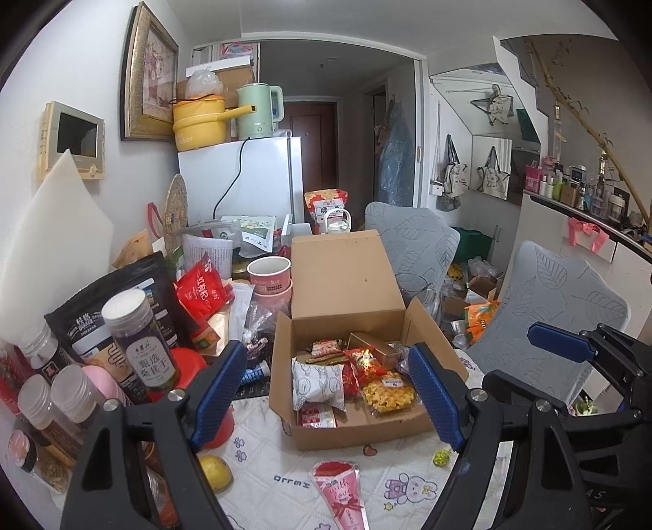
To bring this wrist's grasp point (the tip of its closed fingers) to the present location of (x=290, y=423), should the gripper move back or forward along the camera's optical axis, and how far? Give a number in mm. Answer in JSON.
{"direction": "forward", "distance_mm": 144}

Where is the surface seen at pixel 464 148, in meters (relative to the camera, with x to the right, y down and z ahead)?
(1.242, -1.134, 1.770)

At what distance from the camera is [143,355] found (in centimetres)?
20.2

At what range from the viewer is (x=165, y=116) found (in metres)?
0.661

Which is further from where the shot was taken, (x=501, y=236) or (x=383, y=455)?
(x=501, y=236)

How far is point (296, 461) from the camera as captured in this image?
294 millimetres

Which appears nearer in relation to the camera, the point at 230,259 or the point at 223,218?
the point at 230,259

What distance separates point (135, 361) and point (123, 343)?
2.6 cm

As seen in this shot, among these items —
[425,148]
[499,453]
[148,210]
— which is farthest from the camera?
[425,148]

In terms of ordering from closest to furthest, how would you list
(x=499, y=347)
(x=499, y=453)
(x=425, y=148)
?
(x=499, y=453) → (x=499, y=347) → (x=425, y=148)

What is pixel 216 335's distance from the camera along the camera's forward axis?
1.337 ft

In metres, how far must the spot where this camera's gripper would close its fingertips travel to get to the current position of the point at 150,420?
0.094

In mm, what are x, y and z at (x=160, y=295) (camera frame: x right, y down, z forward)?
(-254, 30, 326)

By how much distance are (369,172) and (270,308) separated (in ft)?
9.458

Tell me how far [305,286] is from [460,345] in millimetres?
1194

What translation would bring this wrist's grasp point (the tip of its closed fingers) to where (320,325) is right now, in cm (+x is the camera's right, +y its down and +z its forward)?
(-0.8, 6.2, 35.5)

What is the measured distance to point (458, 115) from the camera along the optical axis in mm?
1617

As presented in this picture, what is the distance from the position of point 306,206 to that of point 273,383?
89.2cm

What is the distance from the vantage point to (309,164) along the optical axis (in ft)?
11.781

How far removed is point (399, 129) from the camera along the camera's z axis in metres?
1.871

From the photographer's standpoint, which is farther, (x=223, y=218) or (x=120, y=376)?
(x=223, y=218)

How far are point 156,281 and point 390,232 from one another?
2.495 ft

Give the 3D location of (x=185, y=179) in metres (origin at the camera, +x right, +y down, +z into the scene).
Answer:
(-0.557, -0.385, 0.837)

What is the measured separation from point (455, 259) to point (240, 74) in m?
2.193

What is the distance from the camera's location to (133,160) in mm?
546

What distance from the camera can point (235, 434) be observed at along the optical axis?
33.1 centimetres

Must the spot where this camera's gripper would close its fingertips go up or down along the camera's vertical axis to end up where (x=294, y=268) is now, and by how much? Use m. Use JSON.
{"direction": "up", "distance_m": 0.053}
